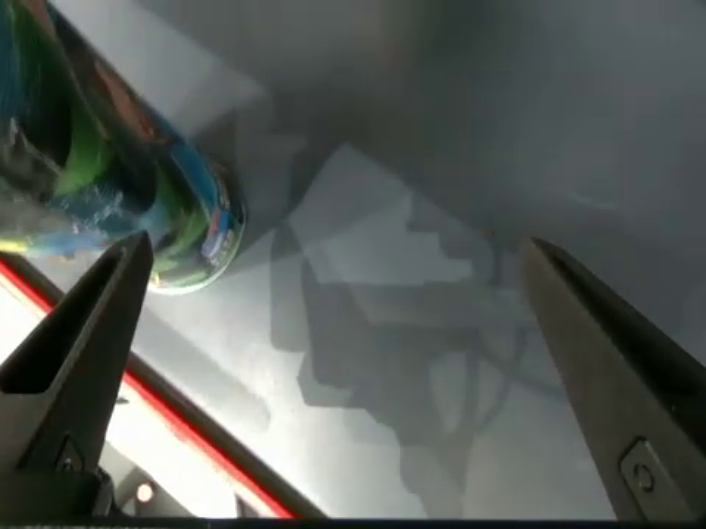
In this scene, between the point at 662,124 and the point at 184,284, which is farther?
the point at 662,124

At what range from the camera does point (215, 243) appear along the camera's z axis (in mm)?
191

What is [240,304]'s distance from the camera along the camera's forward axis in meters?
0.222

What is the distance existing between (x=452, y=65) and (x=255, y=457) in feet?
0.694

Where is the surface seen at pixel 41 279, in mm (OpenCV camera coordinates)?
(-154, 8, 222)

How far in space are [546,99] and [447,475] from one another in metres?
0.182

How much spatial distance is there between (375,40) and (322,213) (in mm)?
97

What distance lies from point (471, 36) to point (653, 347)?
8.10 inches

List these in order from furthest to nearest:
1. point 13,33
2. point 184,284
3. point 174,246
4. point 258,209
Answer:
point 258,209, point 184,284, point 174,246, point 13,33

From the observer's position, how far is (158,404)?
8.37 inches

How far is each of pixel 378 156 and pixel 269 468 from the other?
0.505 feet

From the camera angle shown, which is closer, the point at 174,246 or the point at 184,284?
the point at 174,246

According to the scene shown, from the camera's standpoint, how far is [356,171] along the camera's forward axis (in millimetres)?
235

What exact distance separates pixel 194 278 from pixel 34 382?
0.128m

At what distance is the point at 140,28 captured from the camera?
0.249 m

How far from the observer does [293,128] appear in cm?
23.9

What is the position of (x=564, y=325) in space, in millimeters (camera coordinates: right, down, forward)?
(45, 13, 108)

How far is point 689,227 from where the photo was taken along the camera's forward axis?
9.10 inches

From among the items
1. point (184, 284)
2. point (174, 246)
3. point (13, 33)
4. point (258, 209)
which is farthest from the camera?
point (258, 209)

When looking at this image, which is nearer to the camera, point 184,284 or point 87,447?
point 87,447

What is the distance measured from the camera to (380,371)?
217mm

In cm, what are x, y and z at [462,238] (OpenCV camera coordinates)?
(5.0, -1.2, 22.9)

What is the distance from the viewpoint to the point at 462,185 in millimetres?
234
